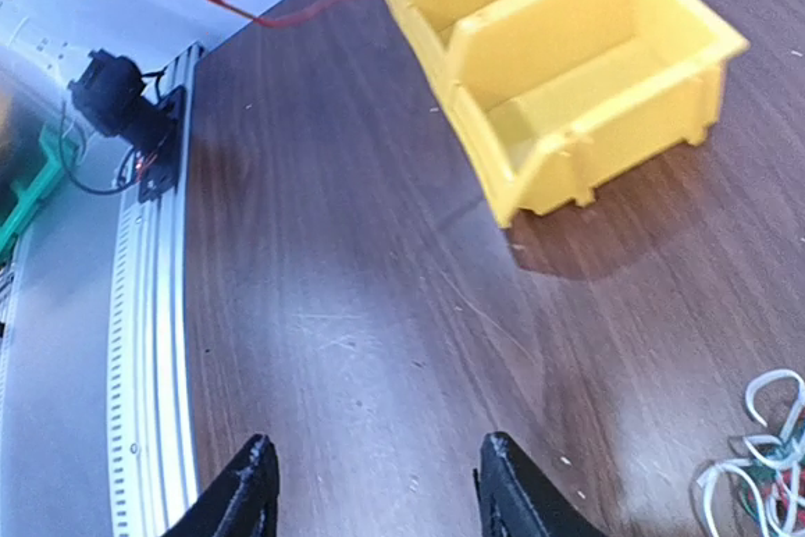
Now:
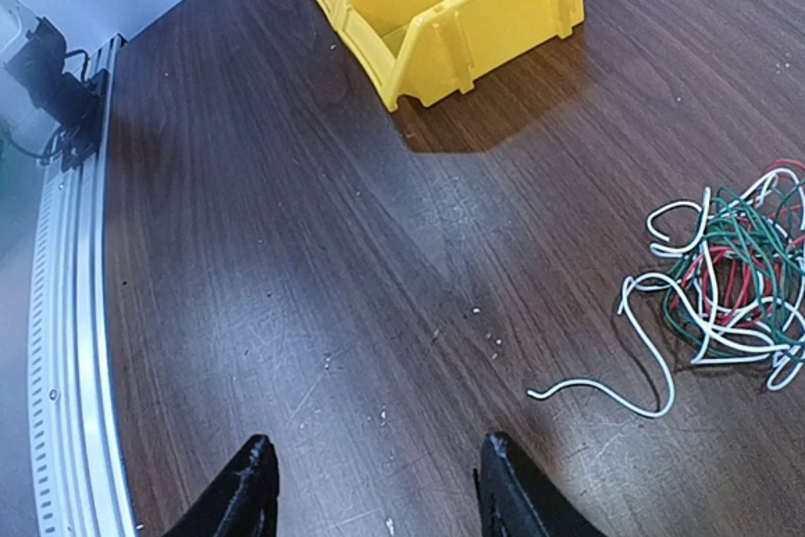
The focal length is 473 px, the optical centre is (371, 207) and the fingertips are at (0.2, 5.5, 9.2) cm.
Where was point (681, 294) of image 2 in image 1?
[759, 500]
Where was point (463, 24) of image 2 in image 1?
[594, 147]
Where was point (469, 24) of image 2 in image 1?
[599, 143]
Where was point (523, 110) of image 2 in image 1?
[642, 235]
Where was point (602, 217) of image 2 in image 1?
[705, 380]
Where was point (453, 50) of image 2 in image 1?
[579, 172]
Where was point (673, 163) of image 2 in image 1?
[786, 323]
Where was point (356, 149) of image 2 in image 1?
[459, 254]
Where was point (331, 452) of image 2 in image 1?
out of view
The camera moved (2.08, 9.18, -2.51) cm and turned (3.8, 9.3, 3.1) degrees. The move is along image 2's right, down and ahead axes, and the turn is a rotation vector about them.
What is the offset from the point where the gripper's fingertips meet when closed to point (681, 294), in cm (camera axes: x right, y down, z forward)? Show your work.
In image 1: (759, 500)
Lens distortion: too large to triangulate
Estimated depth ≈ 19.6 cm
Right of the camera ≈ 15.4 cm
Down from the camera ≈ 4.3 cm
From the fingertips = (right, down, depth) - fingertips = (15.4, 4.3, 19.6) - (0.2, 5.5, 9.2) = (15.2, -1.2, 10.4) cm
Is that point where the fingertips would close? no
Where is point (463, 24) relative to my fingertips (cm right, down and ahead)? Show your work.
In image 1: (594, 147)
Lens distortion: significant, but it mostly cancels in the depth
Corrected for the turn = (594, 147) rotated by (-3.8, -9.3, -3.1) degrees = (503, 172)
Disparity in y = 172 - 24 = 148 px
Pixels from centre = 172 - 207 = -35 px
Depth = (focal length × move down - pixels from centre × move ahead) / disparity = (473 × 9.18 - (-35) × (-2.51)) / 148 = (4342.14 - 87.85) / 148 = 4254.29 / 148 = 28.7 cm
Right of the camera ≈ 6.0 cm
Down from the camera ≈ -11.8 cm
From the fingertips = (right, down, depth) - fingertips = (6.0, -11.8, 28.7) - (0.2, 5.5, 9.2) = (5.8, -17.3, 19.5) cm
Is that point where the fingertips would close? no
